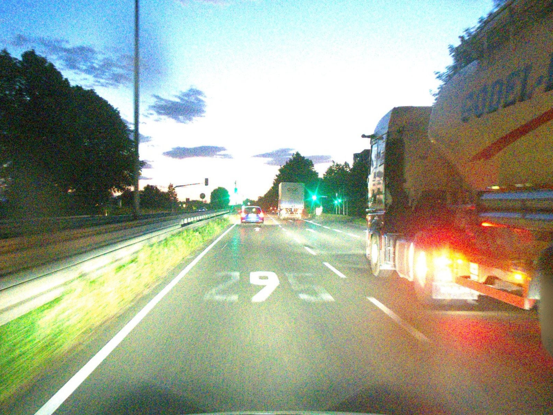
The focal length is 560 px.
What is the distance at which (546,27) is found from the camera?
19.6 ft

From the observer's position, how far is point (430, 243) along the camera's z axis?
8.92 metres

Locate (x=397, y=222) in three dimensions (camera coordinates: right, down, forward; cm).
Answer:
(249, 29, 1157)

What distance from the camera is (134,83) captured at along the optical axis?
17.6m

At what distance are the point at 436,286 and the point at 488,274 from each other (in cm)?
178

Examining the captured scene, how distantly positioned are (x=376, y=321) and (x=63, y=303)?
4058mm

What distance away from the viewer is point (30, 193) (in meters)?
44.9

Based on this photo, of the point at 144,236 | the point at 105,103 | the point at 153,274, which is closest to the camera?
the point at 153,274

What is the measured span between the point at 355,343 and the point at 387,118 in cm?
724

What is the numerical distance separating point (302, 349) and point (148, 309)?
3.04 meters

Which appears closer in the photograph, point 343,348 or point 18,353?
point 18,353

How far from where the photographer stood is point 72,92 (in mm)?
45609

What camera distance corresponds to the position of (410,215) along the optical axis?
11264mm

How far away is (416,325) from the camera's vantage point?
7.39m

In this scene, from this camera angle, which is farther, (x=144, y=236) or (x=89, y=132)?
(x=89, y=132)

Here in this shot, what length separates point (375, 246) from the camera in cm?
1314

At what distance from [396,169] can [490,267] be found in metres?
4.86

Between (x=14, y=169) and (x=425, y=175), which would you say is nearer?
(x=425, y=175)

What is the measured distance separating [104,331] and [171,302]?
219 cm

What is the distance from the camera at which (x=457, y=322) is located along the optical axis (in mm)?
7719

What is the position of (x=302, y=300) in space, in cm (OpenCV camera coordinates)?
(44, 148, 936)

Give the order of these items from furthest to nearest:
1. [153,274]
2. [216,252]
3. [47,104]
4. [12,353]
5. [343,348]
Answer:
1. [47,104]
2. [216,252]
3. [153,274]
4. [343,348]
5. [12,353]

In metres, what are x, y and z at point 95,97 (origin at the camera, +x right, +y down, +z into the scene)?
(-18.28, -10.62, 55.91)
